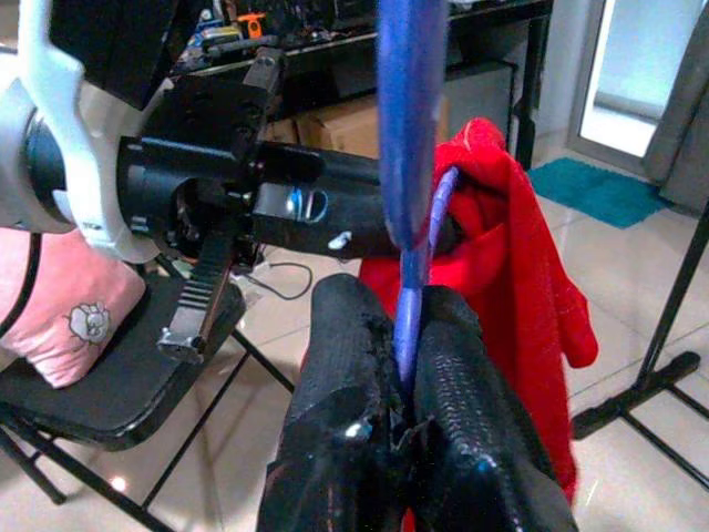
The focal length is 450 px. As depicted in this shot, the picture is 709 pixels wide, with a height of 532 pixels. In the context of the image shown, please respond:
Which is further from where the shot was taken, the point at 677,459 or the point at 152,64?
the point at 677,459

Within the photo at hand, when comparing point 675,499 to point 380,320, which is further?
point 675,499

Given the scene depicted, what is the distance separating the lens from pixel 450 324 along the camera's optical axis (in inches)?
2.91

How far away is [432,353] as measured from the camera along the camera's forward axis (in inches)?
2.72

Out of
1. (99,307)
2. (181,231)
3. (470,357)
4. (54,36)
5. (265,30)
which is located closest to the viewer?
(470,357)

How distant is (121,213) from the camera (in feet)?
0.46

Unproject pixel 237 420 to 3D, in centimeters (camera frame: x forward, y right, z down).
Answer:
(104.7, -27.9, 37.3)

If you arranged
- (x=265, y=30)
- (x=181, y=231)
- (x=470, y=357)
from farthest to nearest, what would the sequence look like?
1. (x=265, y=30)
2. (x=181, y=231)
3. (x=470, y=357)

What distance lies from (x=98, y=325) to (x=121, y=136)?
2.604 feet

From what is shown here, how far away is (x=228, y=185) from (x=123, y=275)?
0.83m

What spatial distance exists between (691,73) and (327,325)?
1522 mm

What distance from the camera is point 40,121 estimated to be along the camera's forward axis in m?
0.14

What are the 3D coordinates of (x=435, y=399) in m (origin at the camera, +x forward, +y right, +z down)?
(0.062, 0.011, 0.019)

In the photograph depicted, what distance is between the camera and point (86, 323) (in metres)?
0.79

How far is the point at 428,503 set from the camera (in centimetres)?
6.0

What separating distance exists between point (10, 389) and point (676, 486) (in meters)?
1.23

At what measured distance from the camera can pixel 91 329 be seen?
79.2cm

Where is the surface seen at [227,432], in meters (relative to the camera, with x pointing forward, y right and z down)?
(1.029, -0.297, 0.395)

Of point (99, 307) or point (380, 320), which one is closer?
point (380, 320)

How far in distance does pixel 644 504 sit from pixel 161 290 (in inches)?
39.90

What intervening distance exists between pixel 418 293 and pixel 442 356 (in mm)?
13

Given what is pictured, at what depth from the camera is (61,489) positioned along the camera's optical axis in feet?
3.31

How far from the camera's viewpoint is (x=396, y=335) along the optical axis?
74 millimetres
